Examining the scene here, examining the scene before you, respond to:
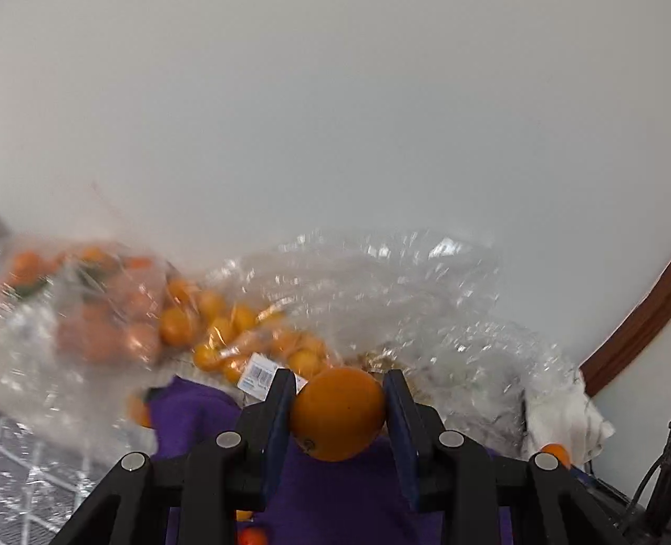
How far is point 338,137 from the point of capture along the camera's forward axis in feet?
0.861

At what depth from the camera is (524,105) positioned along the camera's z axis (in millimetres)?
245

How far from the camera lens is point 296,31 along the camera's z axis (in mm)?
205

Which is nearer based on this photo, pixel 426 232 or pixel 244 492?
pixel 244 492

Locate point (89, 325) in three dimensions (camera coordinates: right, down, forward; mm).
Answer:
(-189, 36, 193)

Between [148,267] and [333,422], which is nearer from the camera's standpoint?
[333,422]

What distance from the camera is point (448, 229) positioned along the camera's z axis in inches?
12.75

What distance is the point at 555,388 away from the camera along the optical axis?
0.376m

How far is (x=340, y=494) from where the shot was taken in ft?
0.758

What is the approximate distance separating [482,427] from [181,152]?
0.471m

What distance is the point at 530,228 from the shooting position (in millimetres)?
329

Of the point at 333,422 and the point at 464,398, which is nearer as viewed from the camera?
the point at 333,422

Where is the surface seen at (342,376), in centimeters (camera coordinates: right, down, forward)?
(0.2, 3.5, 10.6)

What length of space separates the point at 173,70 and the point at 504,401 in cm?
54.4

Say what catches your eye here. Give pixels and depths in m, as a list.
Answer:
- red fruit [252, 541]: 0.159 m
- purple cloth [344, 520]: 0.212 m

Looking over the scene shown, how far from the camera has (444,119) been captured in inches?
10.11

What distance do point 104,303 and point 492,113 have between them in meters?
0.377

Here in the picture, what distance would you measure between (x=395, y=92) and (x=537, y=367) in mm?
339
